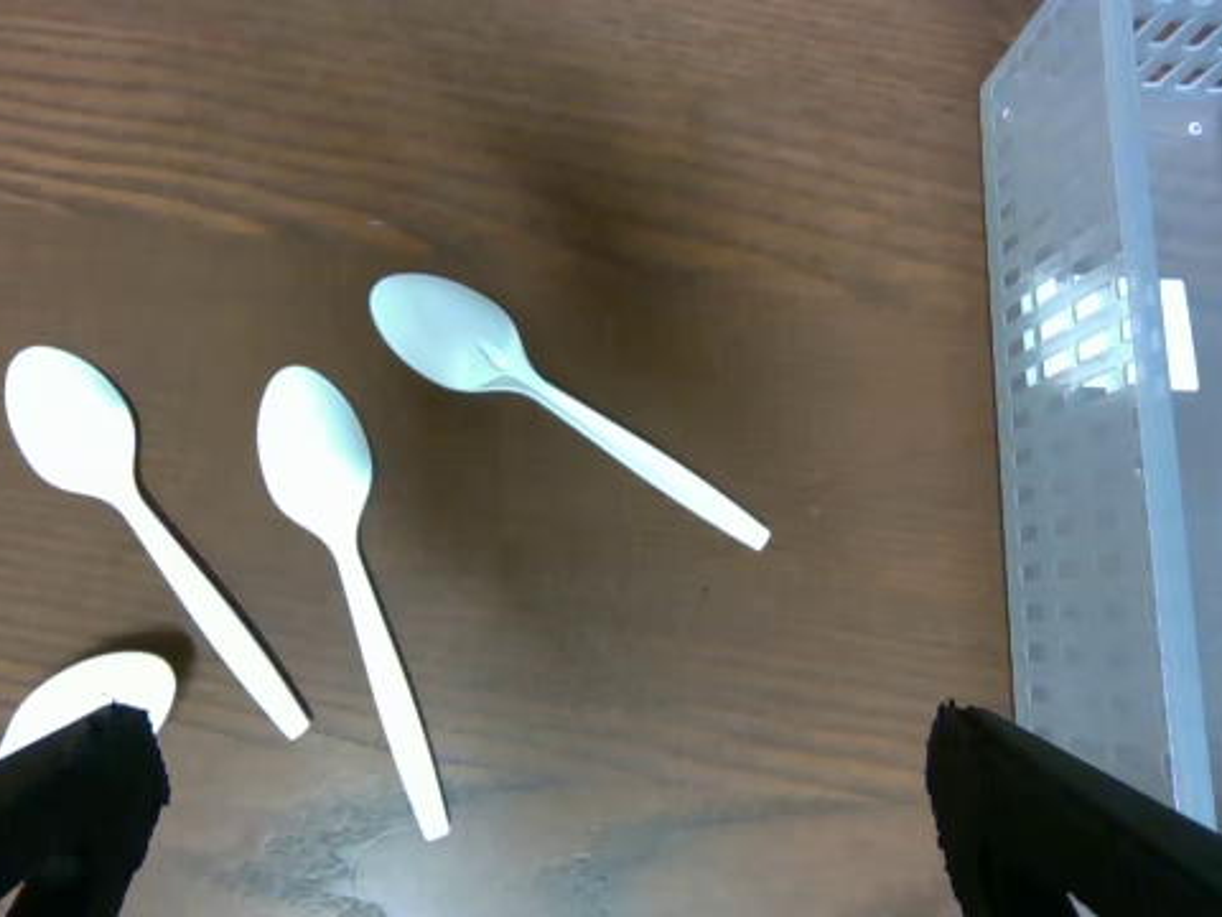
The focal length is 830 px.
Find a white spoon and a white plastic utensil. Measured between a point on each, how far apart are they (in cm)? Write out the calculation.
White spoon: at (311, 436), depth ≈ 29.1 cm
White plastic utensil: at (126, 678), depth ≈ 26.7 cm
Gap across the image ≈ 9.6 cm
Depth gap = 29.1 - 26.7 = 2.4 cm
Straight-line distance = √(gap across the image² + depth gap²) = √(9.6² + 2.4²) = 9.9 cm
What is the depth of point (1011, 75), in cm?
31.0
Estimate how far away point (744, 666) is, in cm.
28.7
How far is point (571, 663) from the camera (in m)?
0.284
